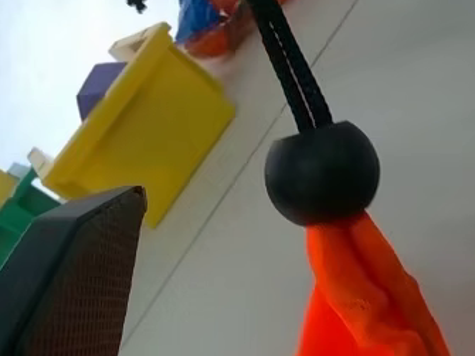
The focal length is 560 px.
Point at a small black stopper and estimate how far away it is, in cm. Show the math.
Position in the image: (323, 170)
Edge pixels: (268, 189), (378, 160)
Size in pixels = sqrt((378 - 268)^2 + (189 - 160)^2) = 114 px
True size ≈ 2.0 cm
Depth = focal length * true size / size in pixels = 560 * 2.0 / 114 = 9.8 cm
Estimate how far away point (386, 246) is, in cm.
9.7
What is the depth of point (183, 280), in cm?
29.4
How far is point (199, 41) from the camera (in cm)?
44.9
